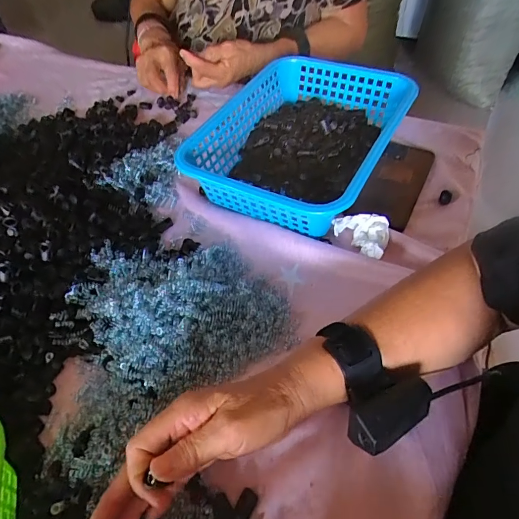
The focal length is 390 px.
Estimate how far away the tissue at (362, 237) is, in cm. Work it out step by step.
Edge pixels: (333, 235), (389, 235)
Actual size ~ 6.4 cm
Size in the image = 389 - 333 = 56 px
Distance from the camera = focal length * actual size / size in the image = 390 * 6.4 / 56 = 44.6 cm
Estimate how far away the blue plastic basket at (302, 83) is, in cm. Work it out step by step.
Edge pixels: (336, 61), (245, 215)
Actual size ~ 23.7 cm
Size in the image = sqrt((336 - 245)**2 + (215 - 61)**2) = 179 px
Distance from the camera = focal length * actual size / size in the image = 390 * 23.7 / 179 = 51.6 cm
